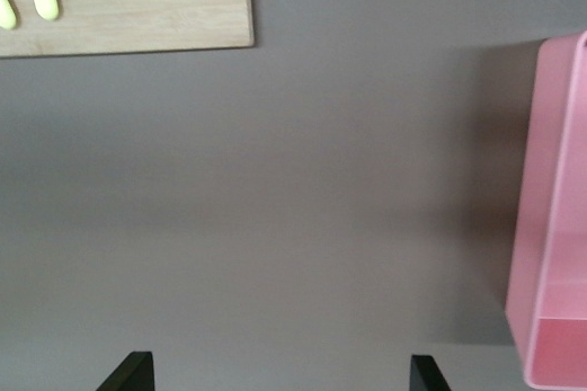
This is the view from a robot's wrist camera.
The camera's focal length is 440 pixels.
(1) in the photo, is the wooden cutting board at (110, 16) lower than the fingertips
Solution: no
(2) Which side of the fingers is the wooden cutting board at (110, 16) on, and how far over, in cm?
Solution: left 18.3
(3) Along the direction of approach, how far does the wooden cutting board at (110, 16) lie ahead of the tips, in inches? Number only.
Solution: 11.0
